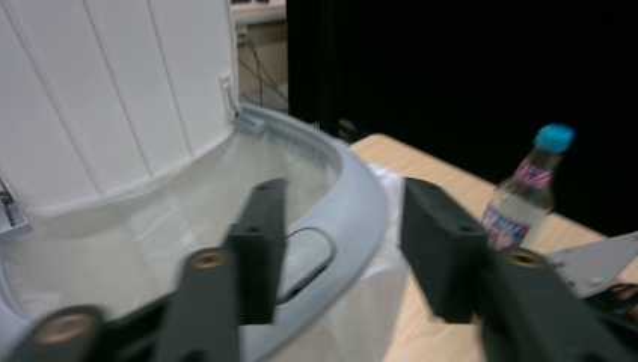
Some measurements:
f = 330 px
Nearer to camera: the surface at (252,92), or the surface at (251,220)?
The surface at (251,220)

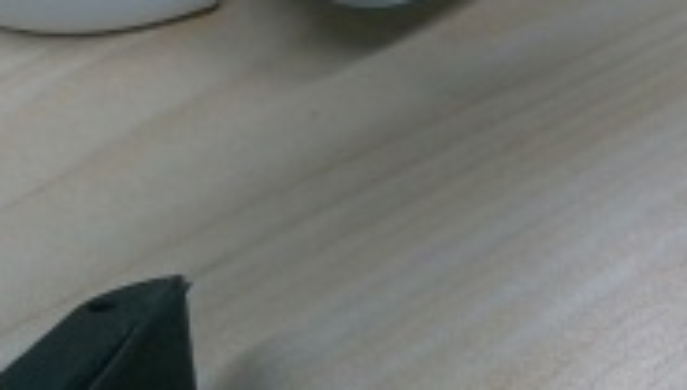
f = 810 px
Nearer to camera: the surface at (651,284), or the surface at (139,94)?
The surface at (651,284)

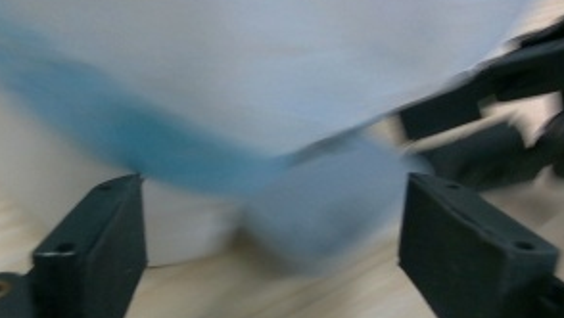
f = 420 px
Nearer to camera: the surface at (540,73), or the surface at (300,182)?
The surface at (300,182)

